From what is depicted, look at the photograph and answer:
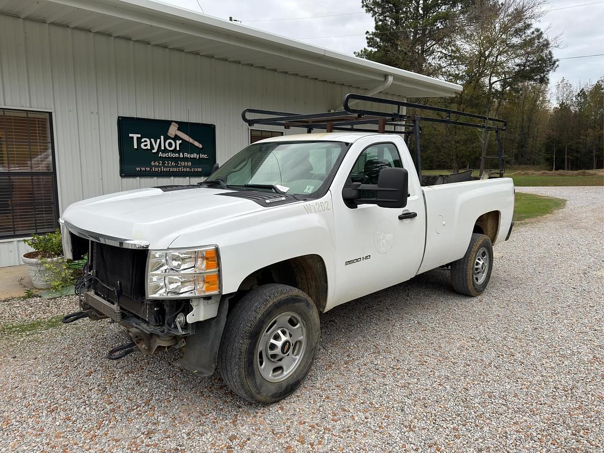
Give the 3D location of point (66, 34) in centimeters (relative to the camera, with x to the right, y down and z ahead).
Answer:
(-351, -287, 643)

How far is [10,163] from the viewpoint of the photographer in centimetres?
620

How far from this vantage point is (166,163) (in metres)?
7.81

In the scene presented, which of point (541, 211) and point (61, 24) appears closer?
point (61, 24)

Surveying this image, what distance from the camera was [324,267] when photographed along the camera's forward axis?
3.49 meters

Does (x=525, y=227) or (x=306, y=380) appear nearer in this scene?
(x=306, y=380)

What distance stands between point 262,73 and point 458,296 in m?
6.06

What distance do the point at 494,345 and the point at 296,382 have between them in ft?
6.90

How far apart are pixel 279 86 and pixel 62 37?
4.28 metres

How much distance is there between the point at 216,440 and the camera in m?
2.76

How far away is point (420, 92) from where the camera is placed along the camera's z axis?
11719 millimetres

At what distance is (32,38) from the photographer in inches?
241

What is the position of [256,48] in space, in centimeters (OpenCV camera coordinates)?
(-76, -302, 730)

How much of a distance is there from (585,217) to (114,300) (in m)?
14.4

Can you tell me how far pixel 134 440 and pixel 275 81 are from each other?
7951 millimetres

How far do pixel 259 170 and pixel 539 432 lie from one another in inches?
119

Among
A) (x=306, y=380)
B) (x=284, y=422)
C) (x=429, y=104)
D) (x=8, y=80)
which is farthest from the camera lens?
(x=429, y=104)

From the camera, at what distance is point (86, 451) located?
8.66 ft

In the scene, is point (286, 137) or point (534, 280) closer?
point (286, 137)

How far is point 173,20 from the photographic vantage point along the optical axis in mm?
6086

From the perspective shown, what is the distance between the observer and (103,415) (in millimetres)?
3000

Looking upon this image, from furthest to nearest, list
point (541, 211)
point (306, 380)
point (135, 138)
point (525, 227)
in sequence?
point (541, 211) → point (525, 227) → point (135, 138) → point (306, 380)

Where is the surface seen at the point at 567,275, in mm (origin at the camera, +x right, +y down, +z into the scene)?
(4152, 764, 6727)
